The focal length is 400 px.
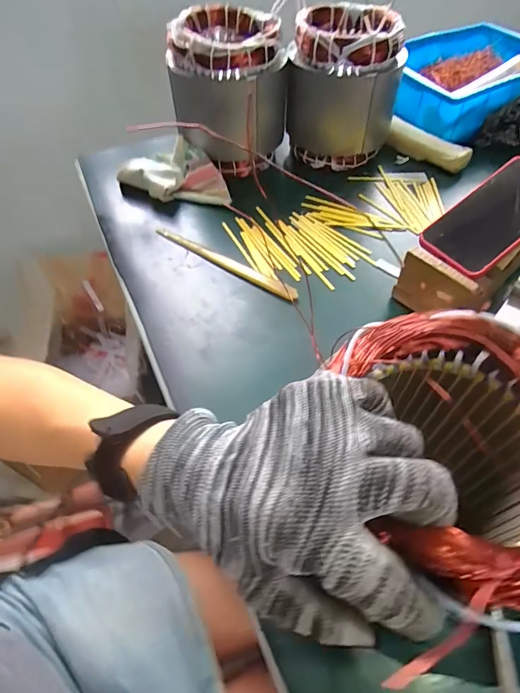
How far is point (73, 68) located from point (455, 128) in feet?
3.355

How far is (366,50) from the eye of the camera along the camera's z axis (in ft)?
1.629

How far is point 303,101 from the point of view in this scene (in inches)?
21.62

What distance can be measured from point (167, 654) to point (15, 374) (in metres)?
0.315

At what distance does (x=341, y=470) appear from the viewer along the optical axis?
14.7 centimetres

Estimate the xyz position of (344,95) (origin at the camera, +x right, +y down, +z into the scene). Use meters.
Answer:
(0.111, -0.326, 0.532)

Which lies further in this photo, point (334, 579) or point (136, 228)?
point (136, 228)

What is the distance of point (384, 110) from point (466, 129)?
15.9 cm

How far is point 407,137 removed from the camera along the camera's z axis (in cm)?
60.4

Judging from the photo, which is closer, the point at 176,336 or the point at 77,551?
the point at 176,336

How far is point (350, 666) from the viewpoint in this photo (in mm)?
264

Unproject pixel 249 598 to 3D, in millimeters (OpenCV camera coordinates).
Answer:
(-4, 106, 166)

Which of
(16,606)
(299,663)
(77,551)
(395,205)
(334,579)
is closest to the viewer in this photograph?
(334,579)

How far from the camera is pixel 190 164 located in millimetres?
565

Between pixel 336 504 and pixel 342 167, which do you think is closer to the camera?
pixel 336 504

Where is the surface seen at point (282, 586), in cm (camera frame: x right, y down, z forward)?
(0.9, 9.9, 16.2)

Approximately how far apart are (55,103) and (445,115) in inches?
44.66

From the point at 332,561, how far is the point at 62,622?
15.40 inches

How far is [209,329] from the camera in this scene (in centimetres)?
43.8

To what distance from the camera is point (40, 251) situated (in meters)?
1.057

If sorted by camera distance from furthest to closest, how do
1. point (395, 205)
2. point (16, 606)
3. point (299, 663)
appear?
point (395, 205)
point (16, 606)
point (299, 663)

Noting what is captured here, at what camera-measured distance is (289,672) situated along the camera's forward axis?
26.7 cm

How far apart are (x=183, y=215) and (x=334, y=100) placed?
0.250 metres
